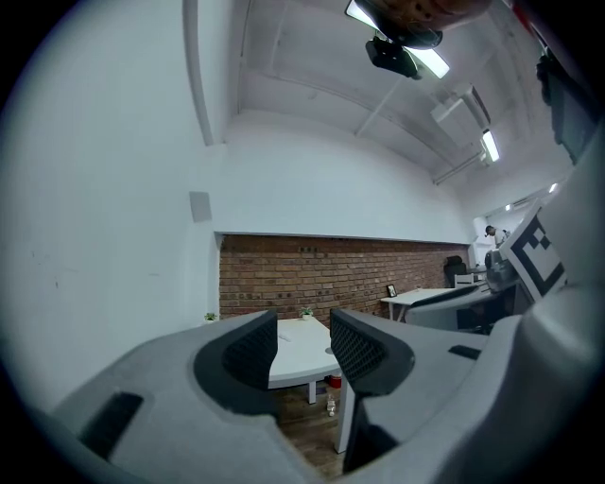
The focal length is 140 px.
Input: Would you say the spot at (194, 155) or the spot at (230, 180) is farther from the camera?
Output: spot at (230, 180)
Input: How far would I have to move to get from the spot at (194, 155) to the table located at (295, 353) in a straight line in inches? Digits only.
Output: 53.2
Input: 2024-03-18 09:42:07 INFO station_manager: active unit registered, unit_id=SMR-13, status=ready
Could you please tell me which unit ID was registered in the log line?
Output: SMR-13
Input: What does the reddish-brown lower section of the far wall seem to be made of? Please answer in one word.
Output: Brick
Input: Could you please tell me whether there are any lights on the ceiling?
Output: Yes, there are.
Input: checking depth order, the spot at (273, 188) or the table located at (295, 353) nearer the camera?
Output: table located at (295, 353)
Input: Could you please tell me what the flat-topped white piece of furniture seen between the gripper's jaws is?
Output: A white table
